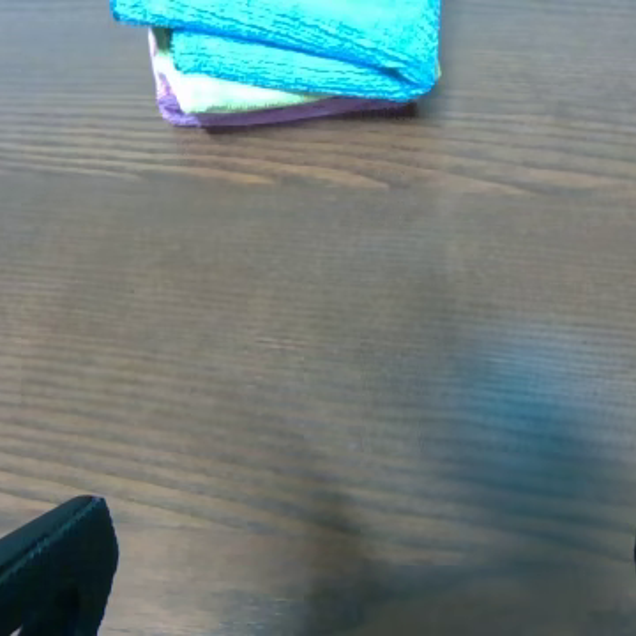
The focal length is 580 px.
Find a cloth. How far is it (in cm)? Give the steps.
Position in the image: (322, 46)
Endpoints: (172, 51), (437, 51)
Apparent size = 437 - 172 = 265 px
True size ~ 13.1 cm
Depth = focal length * true size / apparent size = 580 * 13.1 / 265 = 28.7 cm
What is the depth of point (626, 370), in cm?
22.9
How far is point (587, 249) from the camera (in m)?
0.27
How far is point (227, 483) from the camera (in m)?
0.21
